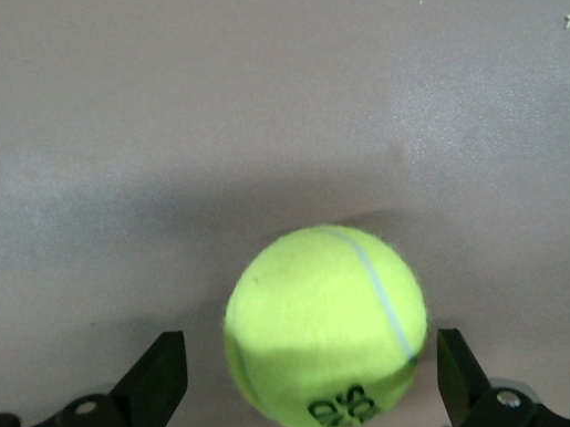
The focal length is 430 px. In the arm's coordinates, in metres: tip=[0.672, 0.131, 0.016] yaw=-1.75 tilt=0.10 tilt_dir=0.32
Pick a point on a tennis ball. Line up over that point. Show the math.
Tennis ball: pixel (327, 316)
Going straight down, the gripper lands at: (312, 339)
Gap right in the image ≈ 0.009 m
Gap up in the image ≈ 0.019 m
Image right, in the arm's axes = (cos(yaw), sin(yaw)) = (cos(-1.75), sin(-1.75)) = (-0.178, -0.984)
Image up, in the arm's axes = (-sin(yaw), cos(yaw)) = (0.984, -0.178)
Move = gap right × image right + gap up × image up = 0.009 × (-0.178, -0.984) + 0.019 × (0.984, -0.178) = (0.017, -0.012) m
Target = tip + move = (0.672, 0.131) + (0.017, -0.012) = (0.689, 0.119) m
Length of the move = √(0.017² + (-0.012)²) = 0.021 m
Lined up to begin with (within 0.02 m)? 0.021 ≥ 0.02, so no
